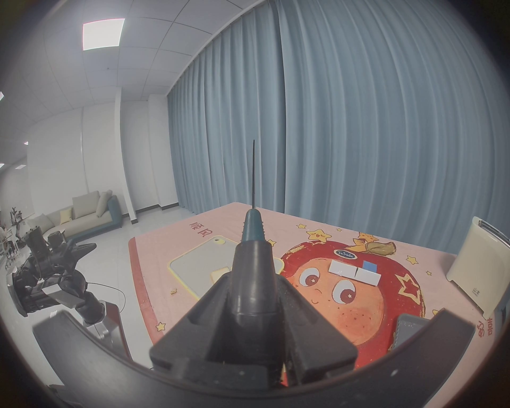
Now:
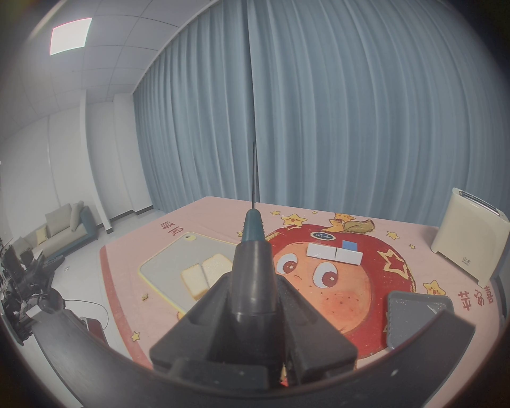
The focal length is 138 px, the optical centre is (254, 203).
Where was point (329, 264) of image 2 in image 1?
[349, 282]
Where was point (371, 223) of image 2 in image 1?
[393, 246]
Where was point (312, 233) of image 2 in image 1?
[335, 251]
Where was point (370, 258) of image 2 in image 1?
[387, 280]
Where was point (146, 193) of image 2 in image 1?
[173, 190]
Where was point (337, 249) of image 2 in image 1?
[357, 269]
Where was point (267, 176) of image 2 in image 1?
[294, 188]
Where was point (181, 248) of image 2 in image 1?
[210, 250]
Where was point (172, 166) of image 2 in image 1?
[201, 168]
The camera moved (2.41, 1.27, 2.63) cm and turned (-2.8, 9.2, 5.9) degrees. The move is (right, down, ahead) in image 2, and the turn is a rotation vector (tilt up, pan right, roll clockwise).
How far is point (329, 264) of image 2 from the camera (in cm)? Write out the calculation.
Same point in image 1: (349, 282)
Lens distortion: too large to triangulate
Estimated depth ≈ 24.7 cm
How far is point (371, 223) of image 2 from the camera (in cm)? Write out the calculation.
Same point in image 1: (393, 246)
Lens distortion: too large to triangulate
Estimated depth ≈ 35.1 cm
